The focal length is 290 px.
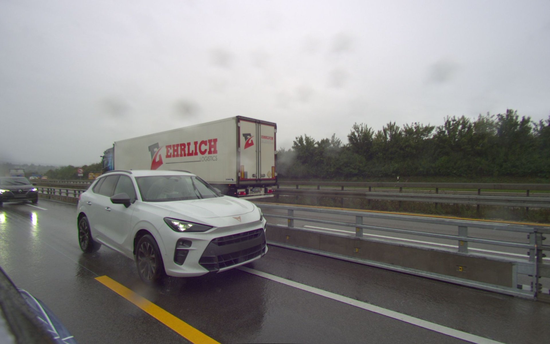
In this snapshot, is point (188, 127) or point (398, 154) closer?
point (188, 127)

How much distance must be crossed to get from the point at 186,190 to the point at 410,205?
9.63 metres

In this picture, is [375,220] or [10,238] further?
[375,220]

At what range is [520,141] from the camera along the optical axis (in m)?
29.1

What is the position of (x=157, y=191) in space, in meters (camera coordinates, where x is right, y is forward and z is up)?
(-2.57, 6.50, -0.46)

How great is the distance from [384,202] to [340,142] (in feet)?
106

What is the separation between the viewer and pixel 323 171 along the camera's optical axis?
42.7 metres

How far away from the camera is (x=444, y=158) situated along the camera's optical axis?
32.6m

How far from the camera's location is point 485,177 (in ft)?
98.7

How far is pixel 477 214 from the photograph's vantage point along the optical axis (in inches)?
407

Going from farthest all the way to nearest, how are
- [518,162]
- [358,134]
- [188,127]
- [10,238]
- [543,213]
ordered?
1. [358,134]
2. [518,162]
3. [188,127]
4. [543,213]
5. [10,238]

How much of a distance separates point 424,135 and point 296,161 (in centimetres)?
2819

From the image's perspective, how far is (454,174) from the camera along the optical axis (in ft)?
105

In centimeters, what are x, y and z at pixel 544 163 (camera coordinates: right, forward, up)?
(2611, 2730, 70)

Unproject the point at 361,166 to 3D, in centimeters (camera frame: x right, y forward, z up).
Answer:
(1225, 3842, 56)

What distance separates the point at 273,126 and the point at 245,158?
5.75 feet

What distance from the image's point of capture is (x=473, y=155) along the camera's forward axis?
105ft

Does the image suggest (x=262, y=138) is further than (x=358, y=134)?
No

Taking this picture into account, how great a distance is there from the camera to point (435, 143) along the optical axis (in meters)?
35.0

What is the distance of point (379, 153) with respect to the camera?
38495 mm

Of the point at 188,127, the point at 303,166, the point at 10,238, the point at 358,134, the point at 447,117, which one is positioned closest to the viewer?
the point at 10,238

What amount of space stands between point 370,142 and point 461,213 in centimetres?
3019

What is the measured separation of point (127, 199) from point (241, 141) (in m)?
7.64
